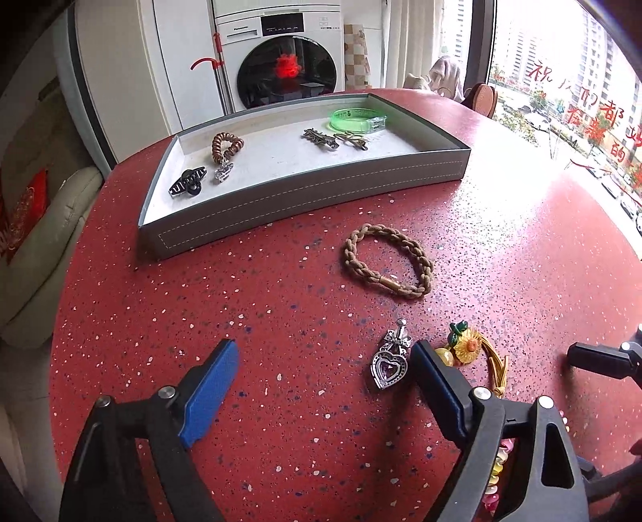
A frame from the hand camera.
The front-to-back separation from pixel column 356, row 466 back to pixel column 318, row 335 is 4.1 centimeters.
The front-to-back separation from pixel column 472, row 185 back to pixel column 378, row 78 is 91.8 centimeters.
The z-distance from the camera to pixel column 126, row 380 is 11.1 centimeters.
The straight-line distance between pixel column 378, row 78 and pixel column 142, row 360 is 165.4 centimeters.
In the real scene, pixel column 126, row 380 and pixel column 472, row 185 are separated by 33.4 centimeters, point to point.
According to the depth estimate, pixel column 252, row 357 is 12.2 centimeters from the camera.
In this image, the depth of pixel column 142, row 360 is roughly 12.0 centimeters.
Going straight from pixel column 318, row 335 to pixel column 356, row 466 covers 7.1 centimeters.
